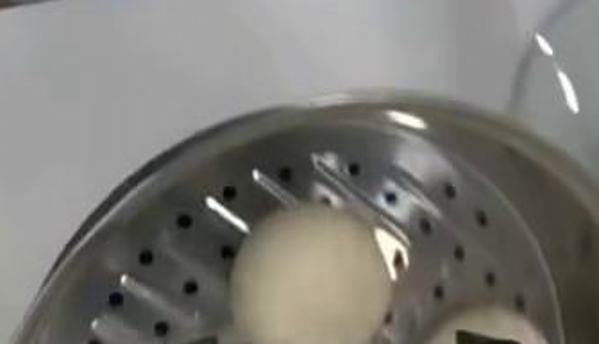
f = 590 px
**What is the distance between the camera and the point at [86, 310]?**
256 mm

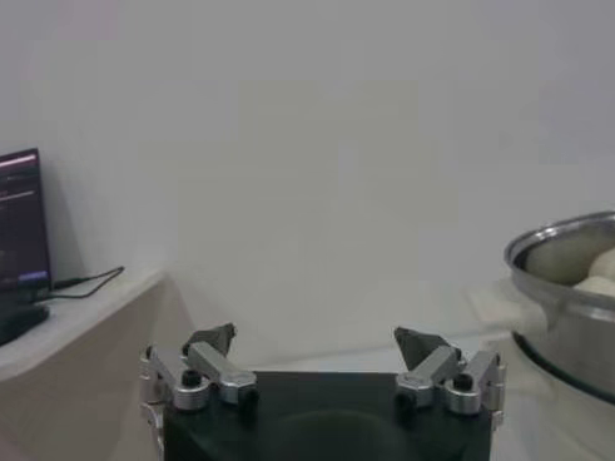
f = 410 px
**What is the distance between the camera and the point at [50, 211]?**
742 mm

